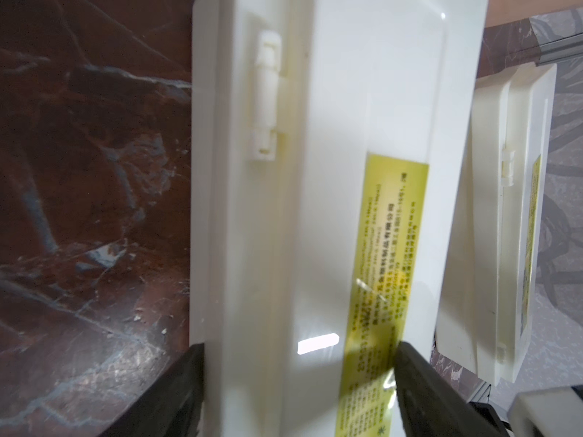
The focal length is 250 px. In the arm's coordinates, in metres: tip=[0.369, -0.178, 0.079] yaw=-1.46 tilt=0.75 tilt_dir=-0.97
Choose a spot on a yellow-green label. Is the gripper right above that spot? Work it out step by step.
Yellow-green label: at (537, 164)
Where the gripper would land: (299, 355)
Error right in the picture ~ 0.258 m
Error up in the picture ~ 0.076 m
Picture right, in the arm's axes = (cos(yaw), sin(yaw)) = (cos(-1.46), sin(-1.46)) = (0.111, -0.994)
Picture up, in the arm's axes = (-sin(yaw), cos(yaw)) = (0.994, 0.111)
Move = error right * picture right + error up * picture up = 0.258 * (0.111, -0.994) + 0.076 * (0.994, 0.111) = (0.104, -0.248) m
New position = tip + move = (0.369, -0.178) + (0.104, -0.248) = (0.473, -0.426) m
Length of the move = sqrt(0.104**2 + (-0.248)**2) = 0.269 m
Lined up (within 0.02 m)? 0.269 >= 0.02, so no
